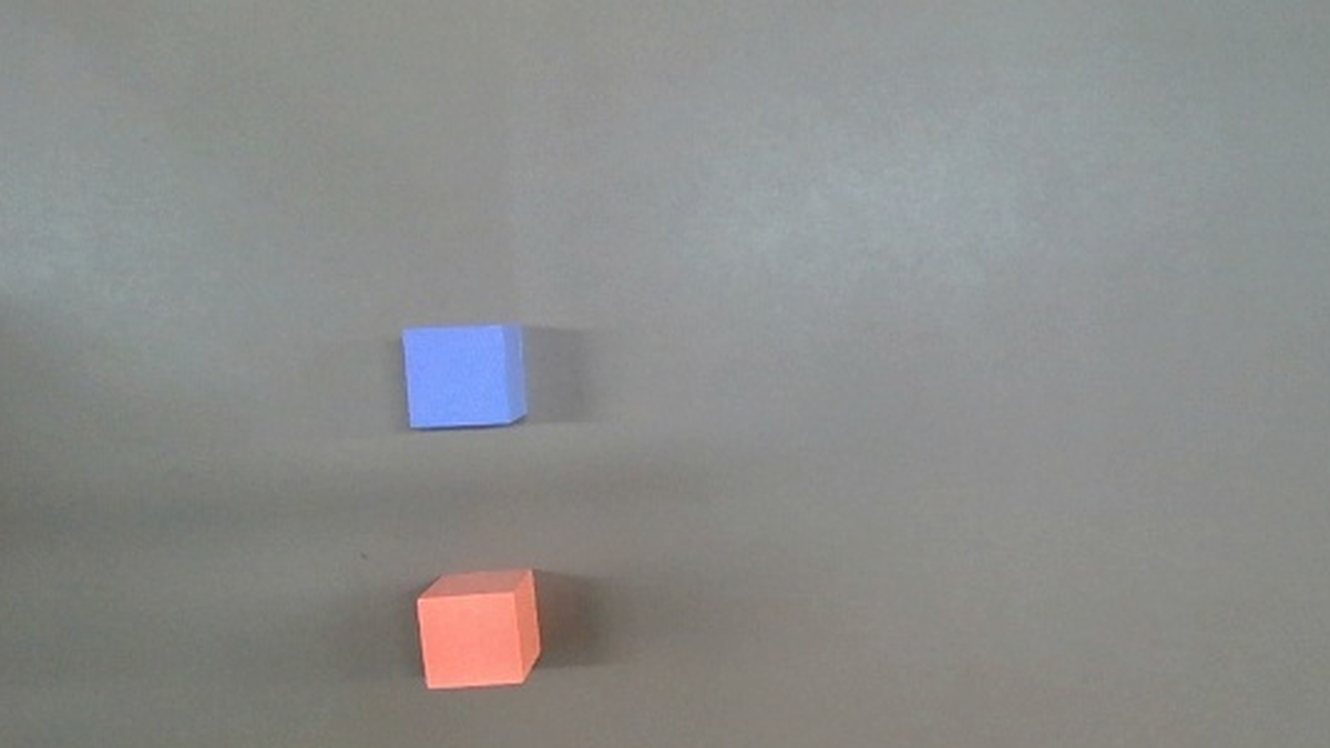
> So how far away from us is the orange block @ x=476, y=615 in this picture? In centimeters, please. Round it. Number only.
60
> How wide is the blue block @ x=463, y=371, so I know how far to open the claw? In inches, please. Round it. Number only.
3
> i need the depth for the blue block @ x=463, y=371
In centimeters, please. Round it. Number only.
58
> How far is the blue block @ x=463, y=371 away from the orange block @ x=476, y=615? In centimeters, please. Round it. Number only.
15
